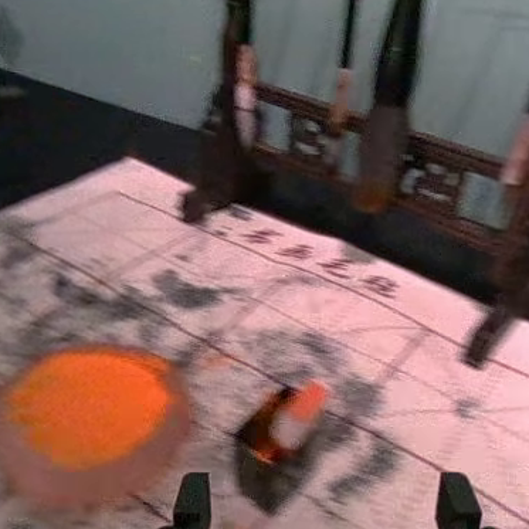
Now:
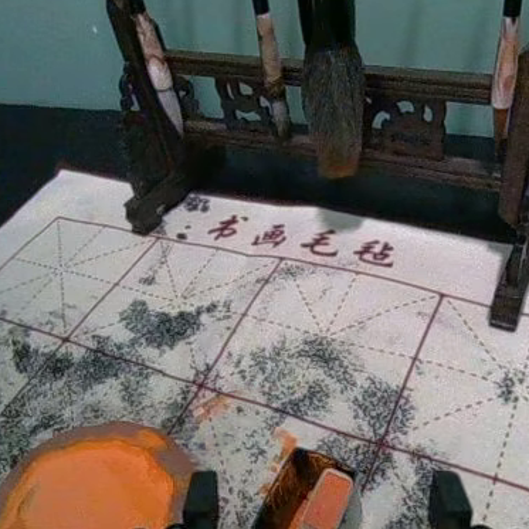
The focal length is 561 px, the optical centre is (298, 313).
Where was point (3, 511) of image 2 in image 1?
[16, 390]
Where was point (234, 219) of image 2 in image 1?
[269, 232]
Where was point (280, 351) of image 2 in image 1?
[283, 335]
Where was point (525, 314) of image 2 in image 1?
[492, 359]
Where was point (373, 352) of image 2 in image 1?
[360, 355]
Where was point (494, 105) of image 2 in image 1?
[504, 180]
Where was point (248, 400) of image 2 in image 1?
[246, 363]
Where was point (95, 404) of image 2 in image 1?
[113, 335]
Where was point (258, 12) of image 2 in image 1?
[341, 66]
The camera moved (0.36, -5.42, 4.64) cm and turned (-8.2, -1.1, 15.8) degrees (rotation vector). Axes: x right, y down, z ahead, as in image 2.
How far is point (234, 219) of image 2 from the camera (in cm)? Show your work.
Match in image 1: (269, 232)
Lens distortion: small
Without the rotation = (269, 232) rotated by (8.2, 1.1, -15.8) degrees = (246, 159)
Disparity in y = 159 - 219 = -60 px
Pixels from centre = 159 - 313 = -154 px
Depth = (focal length * move down - pixels from centre * move ahead) / disparity = (561 * (-5.42) - (-154) * 4.64) / (-60) = (-3040.62 - (-714.56)) / (-60) = -2326.06 / (-60) = 38.8 cm
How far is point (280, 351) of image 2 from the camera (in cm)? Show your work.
Match in image 1: (283, 335)
Lens distortion: small
Without the rotation = (283, 335) rotated by (8.2, 1.1, -15.8) degrees = (289, 257)
Disparity in y = 257 - 351 = -94 px
Pixels from centre = 257 - 313 = -56 px
Depth = (focal length * move down - pixels from centre * move ahead) / disparity = (561 * (-5.42) - (-56) * 4.64) / (-94) = (-3040.62 - (-259.84)) / (-94) = -2780.78 / (-94) = 29.6 cm
